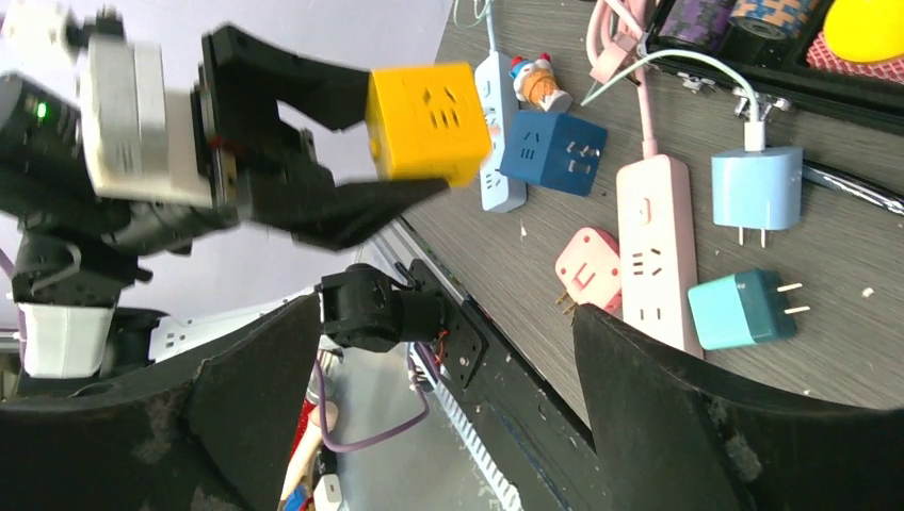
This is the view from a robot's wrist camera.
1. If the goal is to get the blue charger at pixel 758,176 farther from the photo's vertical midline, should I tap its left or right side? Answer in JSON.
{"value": "left"}
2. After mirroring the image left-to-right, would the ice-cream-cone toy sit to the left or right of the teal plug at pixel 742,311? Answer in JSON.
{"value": "right"}
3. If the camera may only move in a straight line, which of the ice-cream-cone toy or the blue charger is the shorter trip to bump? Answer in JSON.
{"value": "the blue charger"}
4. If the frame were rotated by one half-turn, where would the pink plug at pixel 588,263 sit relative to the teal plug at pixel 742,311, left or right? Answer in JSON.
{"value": "right"}
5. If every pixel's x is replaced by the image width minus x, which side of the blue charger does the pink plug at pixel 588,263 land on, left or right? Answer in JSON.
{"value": "right"}
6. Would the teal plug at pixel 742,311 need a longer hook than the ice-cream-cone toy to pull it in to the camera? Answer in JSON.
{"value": "no"}
